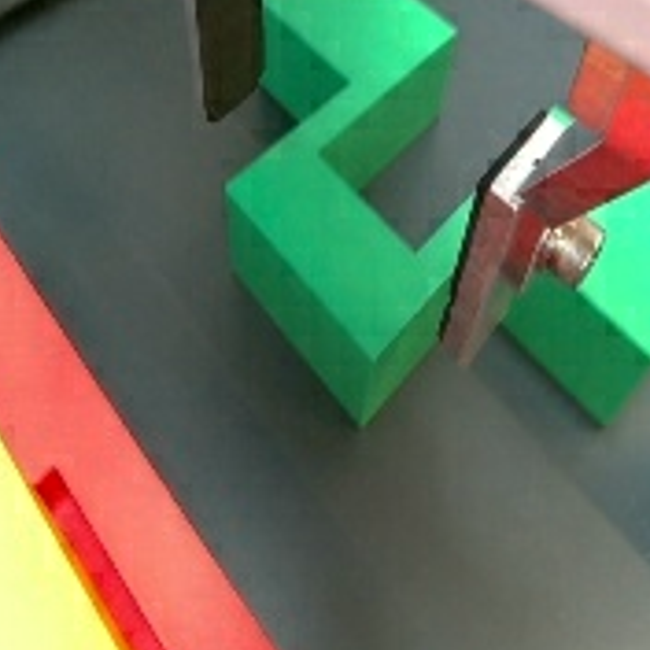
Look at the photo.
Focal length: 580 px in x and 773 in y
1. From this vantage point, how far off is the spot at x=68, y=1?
approx. 25.3 centimetres
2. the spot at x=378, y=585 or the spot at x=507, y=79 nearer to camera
the spot at x=378, y=585
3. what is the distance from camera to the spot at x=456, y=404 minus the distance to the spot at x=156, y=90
approx. -5.3 centimetres
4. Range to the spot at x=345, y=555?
approx. 15.6 centimetres
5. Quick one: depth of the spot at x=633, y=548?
approx. 16.3 centimetres
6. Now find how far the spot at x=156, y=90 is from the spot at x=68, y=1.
approx. 6.5 centimetres
